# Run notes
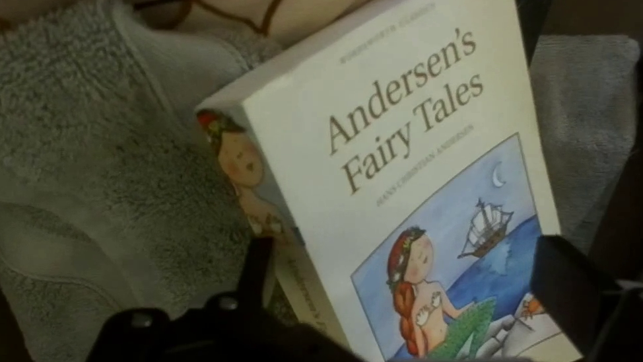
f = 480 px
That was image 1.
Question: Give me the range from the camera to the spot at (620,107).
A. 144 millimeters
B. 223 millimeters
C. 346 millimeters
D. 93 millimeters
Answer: C

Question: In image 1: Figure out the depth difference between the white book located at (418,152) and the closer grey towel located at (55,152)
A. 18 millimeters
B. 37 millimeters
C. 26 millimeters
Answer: B

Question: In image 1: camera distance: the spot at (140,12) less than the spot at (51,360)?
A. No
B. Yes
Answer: B

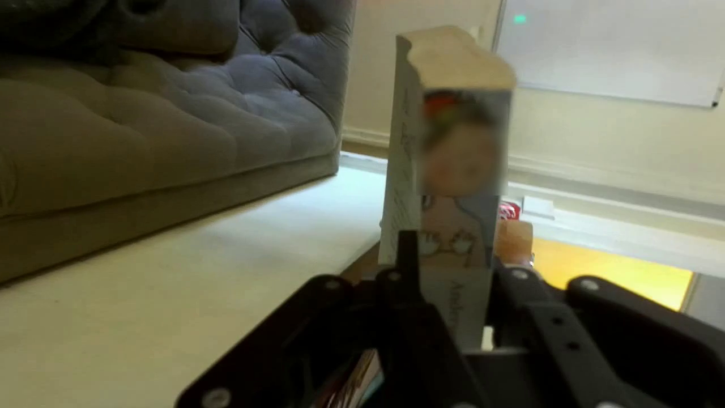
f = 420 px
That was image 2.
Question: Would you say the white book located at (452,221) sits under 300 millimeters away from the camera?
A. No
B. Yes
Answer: B

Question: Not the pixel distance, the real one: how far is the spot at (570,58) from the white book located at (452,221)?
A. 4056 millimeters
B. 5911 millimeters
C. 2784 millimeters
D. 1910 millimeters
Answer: D

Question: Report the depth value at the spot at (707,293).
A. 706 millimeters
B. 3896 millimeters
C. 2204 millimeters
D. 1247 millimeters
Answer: D

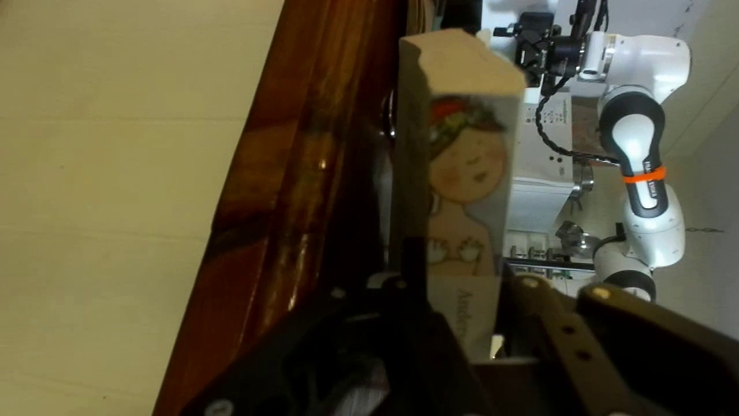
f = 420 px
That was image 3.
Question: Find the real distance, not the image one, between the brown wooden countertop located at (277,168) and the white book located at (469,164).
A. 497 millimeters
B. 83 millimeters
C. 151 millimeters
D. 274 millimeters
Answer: B

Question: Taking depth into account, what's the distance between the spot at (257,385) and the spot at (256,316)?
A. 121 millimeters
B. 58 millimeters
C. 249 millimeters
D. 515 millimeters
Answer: B

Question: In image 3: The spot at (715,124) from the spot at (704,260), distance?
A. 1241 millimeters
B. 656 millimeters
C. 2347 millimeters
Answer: B

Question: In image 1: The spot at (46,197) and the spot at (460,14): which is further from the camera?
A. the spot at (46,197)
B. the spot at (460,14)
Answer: B

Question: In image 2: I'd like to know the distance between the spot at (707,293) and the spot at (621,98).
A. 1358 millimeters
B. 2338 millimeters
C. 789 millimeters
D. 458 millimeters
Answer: C

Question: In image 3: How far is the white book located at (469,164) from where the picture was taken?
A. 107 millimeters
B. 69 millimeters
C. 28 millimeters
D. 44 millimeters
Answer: A

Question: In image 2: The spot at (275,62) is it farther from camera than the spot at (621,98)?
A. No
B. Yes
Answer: A

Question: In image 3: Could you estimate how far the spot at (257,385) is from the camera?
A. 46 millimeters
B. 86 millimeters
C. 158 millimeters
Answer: B

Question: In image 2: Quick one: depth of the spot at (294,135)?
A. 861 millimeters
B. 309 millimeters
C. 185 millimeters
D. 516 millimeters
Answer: A

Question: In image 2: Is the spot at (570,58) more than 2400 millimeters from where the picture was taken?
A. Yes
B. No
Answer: B

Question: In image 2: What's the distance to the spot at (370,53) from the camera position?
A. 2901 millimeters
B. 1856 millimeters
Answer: B

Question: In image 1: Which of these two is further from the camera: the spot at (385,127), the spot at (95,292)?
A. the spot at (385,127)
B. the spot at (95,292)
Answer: B

